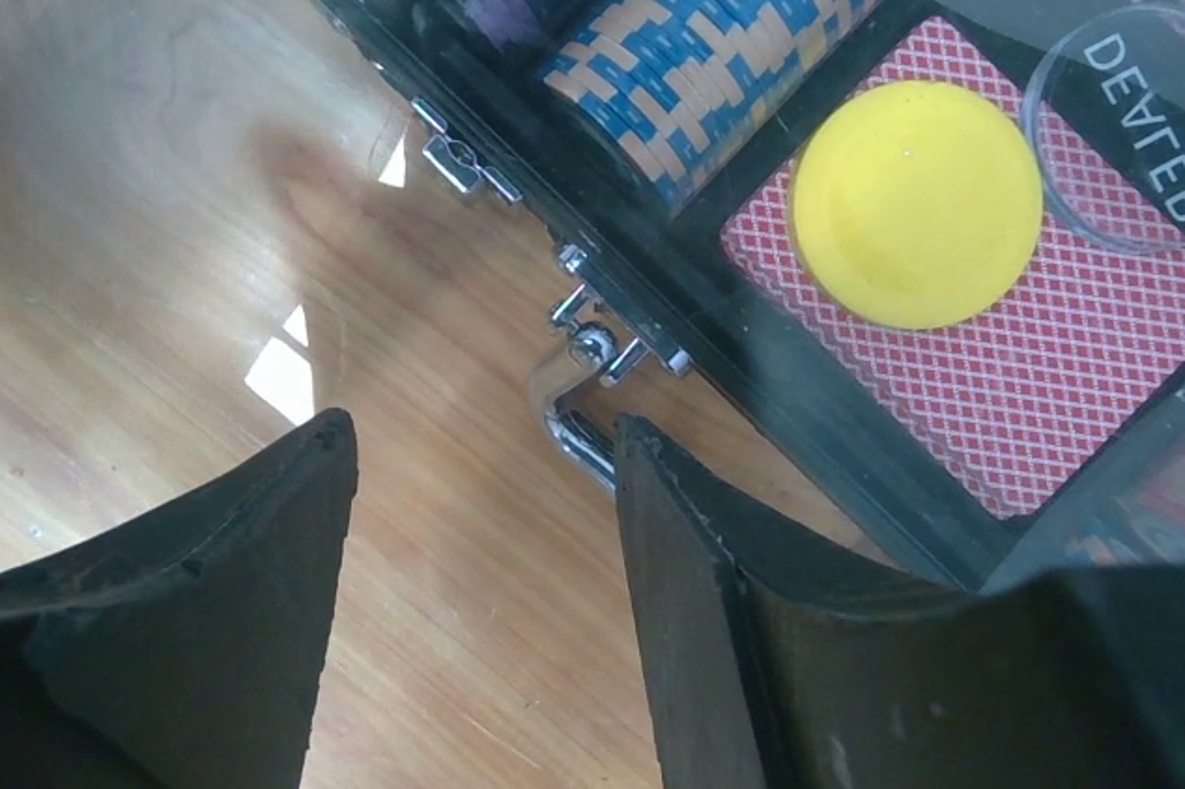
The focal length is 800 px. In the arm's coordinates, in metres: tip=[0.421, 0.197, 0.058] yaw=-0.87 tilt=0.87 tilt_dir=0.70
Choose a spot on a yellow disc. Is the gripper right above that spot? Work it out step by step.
Yellow disc: pixel (914, 189)
Spot straight below the gripper: (496, 410)
Gap right in the picture ≈ 0.085 m
Gap up in the picture ≈ 0.047 m
Picture right, in the arm's axes = (cos(yaw), sin(yaw)) = (cos(-0.87), sin(-0.87)) = (0.645, -0.764)
Picture up, in the arm's axes = (-sin(yaw), cos(yaw)) = (0.764, 0.645)
Move = gap right * picture right + gap up * picture up = 0.085 * (0.645, -0.764) + 0.047 * (0.764, 0.645) = (0.091, -0.035) m
New position = tip + move = (0.421, 0.197) + (0.091, -0.035) = (0.512, 0.162) m
Length of the move = sqrt(0.091^2 + (-0.035)^2) = 0.097 m
Lined up (within 0.02 m)? 0.097 >= 0.02, so no
